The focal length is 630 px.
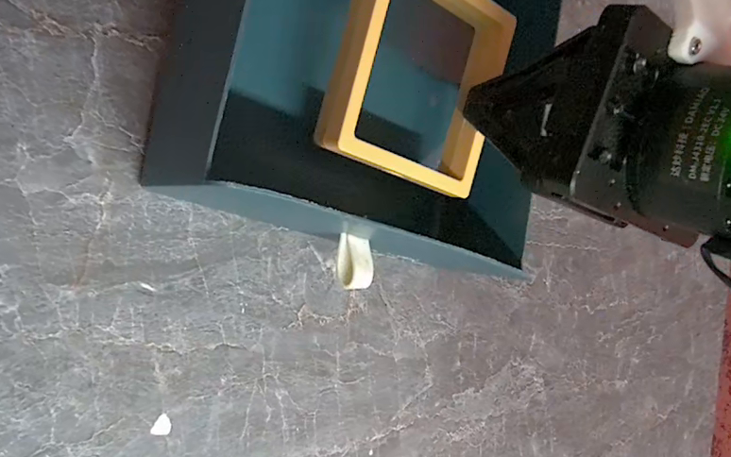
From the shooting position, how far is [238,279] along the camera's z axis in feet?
0.938

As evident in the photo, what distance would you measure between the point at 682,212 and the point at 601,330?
0.961 ft

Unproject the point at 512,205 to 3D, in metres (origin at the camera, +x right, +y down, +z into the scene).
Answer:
(0.075, -0.011, 0.339)

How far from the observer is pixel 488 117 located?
0.312 meters

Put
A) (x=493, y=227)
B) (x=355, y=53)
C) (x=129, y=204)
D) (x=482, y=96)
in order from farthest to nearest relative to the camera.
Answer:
(x=493, y=227), (x=482, y=96), (x=355, y=53), (x=129, y=204)

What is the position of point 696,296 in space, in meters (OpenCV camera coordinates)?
(0.309, 0.062, 0.627)

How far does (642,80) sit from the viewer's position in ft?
0.784

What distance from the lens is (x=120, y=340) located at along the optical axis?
248 mm

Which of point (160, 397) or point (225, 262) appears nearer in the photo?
point (160, 397)

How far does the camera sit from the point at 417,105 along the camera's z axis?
359 millimetres

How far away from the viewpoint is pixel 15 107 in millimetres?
221

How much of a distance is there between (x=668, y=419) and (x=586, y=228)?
218 millimetres

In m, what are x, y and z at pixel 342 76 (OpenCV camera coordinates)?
(-0.011, -0.062, 0.282)

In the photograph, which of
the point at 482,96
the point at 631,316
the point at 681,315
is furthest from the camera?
the point at 681,315

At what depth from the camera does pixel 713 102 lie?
22.4cm

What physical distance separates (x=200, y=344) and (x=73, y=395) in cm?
5.6

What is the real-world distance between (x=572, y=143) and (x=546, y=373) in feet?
0.840

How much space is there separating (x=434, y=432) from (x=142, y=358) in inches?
7.55

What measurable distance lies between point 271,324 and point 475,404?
16.6 centimetres

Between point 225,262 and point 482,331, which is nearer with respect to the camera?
point 225,262

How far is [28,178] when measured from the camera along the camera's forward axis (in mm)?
224

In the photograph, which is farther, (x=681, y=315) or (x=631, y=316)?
(x=681, y=315)

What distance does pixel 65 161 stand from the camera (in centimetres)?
23.3
